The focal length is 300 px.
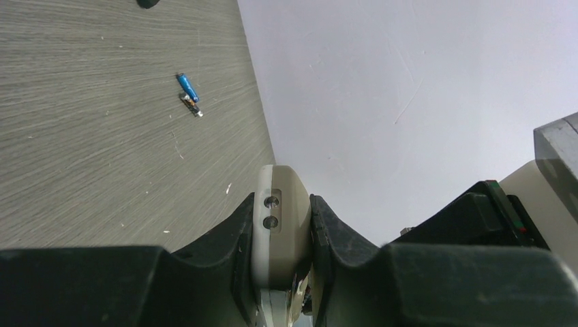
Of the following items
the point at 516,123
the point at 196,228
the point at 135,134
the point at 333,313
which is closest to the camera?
the point at 333,313

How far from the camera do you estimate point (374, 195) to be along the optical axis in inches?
31.04

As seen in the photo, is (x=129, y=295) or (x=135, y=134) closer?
(x=129, y=295)

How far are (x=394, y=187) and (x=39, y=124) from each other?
28.71 inches

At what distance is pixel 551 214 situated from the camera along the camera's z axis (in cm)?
13.7

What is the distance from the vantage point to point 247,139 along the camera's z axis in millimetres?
591

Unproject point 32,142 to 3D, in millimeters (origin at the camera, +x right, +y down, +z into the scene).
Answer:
(-179, -16, 203)

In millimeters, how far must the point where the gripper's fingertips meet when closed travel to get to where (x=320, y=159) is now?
631

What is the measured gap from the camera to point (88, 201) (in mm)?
238

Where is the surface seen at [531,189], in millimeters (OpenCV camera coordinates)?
(122, 12, 147)

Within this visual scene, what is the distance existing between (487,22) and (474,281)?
2.500 ft

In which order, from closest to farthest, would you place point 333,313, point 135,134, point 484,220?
point 333,313
point 484,220
point 135,134

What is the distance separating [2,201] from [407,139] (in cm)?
72.0

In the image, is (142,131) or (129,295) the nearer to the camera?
(129,295)

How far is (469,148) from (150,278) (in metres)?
0.810

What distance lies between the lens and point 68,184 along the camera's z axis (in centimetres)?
22.4

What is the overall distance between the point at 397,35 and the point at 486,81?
8.79 inches

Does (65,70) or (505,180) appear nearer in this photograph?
(505,180)

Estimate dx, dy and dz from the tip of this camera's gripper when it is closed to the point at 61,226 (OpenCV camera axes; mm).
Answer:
(-164, 28, 65)

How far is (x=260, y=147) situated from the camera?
66.4 cm

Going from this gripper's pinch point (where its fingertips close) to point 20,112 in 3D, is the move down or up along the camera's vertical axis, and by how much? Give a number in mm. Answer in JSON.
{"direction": "up", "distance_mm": 54}

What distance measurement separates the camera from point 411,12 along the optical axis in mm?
625

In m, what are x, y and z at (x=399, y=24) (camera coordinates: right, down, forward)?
(0.240, -0.305, 0.636)

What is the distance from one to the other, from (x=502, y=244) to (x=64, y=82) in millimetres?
315

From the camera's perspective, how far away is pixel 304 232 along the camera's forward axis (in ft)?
0.343

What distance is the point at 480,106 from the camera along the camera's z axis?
2.192 ft

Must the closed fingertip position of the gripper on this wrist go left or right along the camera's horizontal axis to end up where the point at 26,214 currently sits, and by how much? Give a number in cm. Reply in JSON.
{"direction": "left", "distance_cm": 17.2}
